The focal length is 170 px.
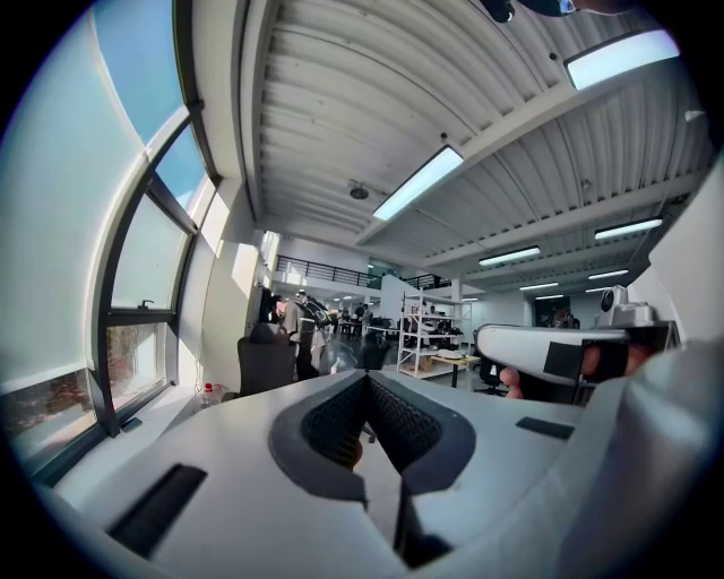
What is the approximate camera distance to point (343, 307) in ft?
15.61

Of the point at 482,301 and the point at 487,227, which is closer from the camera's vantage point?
the point at 487,227

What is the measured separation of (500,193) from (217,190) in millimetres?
3243

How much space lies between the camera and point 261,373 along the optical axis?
1.18m

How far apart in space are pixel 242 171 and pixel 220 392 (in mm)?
2157

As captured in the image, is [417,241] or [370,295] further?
[370,295]

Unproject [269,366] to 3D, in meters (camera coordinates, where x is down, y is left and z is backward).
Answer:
(0.652, 0.770, -1.228)

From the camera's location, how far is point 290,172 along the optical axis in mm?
1708

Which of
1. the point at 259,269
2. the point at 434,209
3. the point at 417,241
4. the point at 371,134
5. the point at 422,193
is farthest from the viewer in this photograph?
the point at 417,241

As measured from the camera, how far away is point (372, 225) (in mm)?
2592

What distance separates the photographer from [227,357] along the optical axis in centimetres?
124.5

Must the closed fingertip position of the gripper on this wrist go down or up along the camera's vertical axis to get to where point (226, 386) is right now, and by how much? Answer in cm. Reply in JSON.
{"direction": "down", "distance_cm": 85.1}

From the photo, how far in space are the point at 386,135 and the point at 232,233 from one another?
1901mm

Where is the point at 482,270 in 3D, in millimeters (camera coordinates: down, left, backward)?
(-435, -3033, -3838)

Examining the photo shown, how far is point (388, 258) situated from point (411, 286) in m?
1.54

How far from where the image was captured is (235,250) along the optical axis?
55.19 inches

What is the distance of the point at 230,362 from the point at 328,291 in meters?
3.35

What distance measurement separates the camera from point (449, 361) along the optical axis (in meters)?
2.27

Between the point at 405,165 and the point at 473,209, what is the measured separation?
1.22 m

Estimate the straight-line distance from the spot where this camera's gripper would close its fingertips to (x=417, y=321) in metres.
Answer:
3.47

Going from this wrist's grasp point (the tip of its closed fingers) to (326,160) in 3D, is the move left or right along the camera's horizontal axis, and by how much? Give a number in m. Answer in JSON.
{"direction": "left", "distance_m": 0.401}

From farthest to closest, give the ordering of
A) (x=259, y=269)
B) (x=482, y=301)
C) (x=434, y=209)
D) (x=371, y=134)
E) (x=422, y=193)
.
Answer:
(x=482, y=301)
(x=434, y=209)
(x=259, y=269)
(x=422, y=193)
(x=371, y=134)

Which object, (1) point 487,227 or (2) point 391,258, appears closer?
(1) point 487,227

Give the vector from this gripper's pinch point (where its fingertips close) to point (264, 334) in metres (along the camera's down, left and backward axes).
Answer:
(0.334, 0.837, -1.173)

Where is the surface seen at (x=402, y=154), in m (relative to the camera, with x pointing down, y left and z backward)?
(-1.316, -0.379, -1.407)

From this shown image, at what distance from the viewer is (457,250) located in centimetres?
314.0

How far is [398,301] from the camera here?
4.54m
